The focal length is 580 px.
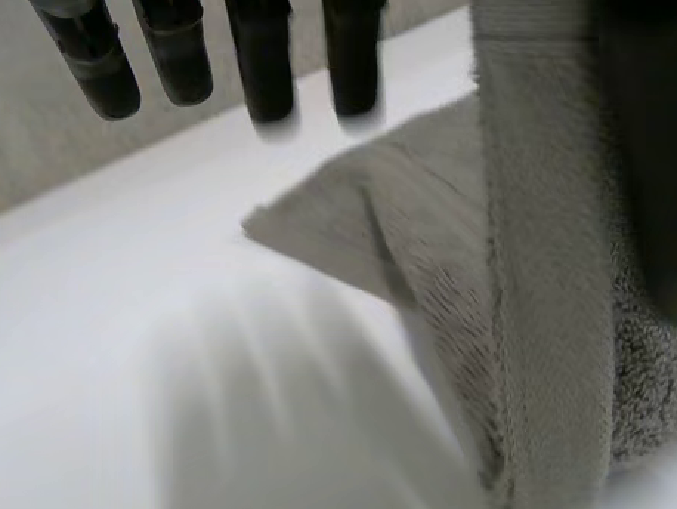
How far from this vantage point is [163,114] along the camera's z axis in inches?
25.85

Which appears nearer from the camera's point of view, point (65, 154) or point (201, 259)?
point (201, 259)

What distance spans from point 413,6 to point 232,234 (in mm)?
467

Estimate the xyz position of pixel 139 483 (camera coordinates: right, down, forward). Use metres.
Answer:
(-0.074, 0.086, 0.217)

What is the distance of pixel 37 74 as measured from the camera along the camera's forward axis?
60.0cm

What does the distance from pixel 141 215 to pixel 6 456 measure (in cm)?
23.8

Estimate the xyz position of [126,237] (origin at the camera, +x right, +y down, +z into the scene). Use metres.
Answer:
(-0.156, -0.012, 0.434)

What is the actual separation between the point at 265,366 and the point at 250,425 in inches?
1.27

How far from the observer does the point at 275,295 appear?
29.4 centimetres

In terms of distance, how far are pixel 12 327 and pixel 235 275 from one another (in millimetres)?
161

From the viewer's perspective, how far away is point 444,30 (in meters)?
0.660

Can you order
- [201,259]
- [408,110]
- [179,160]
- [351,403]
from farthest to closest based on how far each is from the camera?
[179,160] → [408,110] → [201,259] → [351,403]

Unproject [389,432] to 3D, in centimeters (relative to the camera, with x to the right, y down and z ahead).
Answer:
(1.8, 6.1, 19.7)

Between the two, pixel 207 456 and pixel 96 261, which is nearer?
pixel 207 456

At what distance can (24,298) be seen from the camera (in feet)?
1.337

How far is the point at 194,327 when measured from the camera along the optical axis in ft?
0.965

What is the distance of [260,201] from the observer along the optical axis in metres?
0.404

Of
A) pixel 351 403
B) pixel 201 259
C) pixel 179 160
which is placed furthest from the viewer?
pixel 179 160

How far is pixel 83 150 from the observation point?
2.106 feet

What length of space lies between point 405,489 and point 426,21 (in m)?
0.655

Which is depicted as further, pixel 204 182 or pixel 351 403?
pixel 204 182

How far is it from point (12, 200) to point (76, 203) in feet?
0.414

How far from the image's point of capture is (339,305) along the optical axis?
0.266 metres
